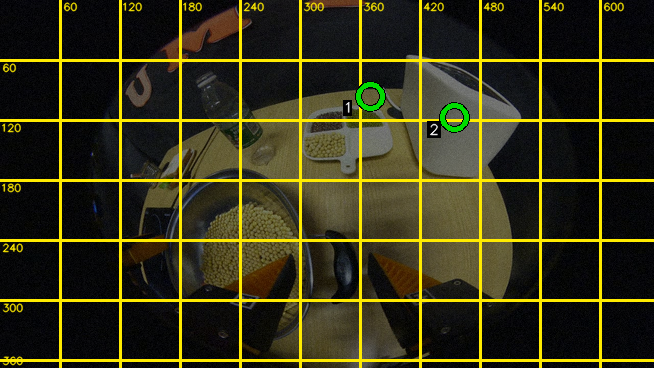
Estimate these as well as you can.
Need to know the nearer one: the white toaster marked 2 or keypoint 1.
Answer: The white toaster marked 2
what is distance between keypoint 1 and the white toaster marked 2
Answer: 31.2 cm
